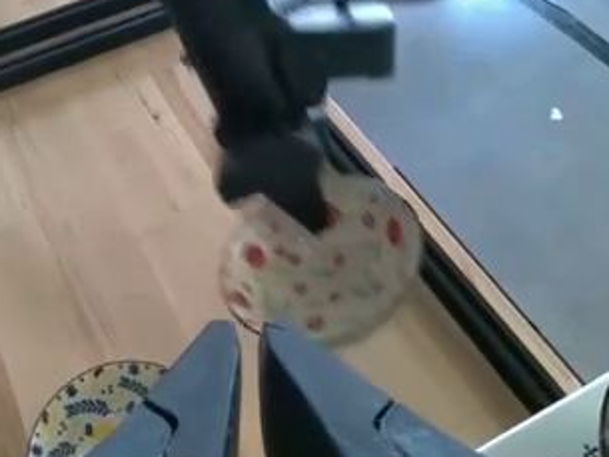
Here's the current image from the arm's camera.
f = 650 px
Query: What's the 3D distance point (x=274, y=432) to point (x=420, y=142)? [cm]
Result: 173.9 centimeters
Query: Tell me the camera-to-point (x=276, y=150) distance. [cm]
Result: 33.8 centimeters
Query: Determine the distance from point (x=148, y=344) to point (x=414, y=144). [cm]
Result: 139.4 centimeters
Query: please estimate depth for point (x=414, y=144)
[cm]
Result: 177.9 centimeters
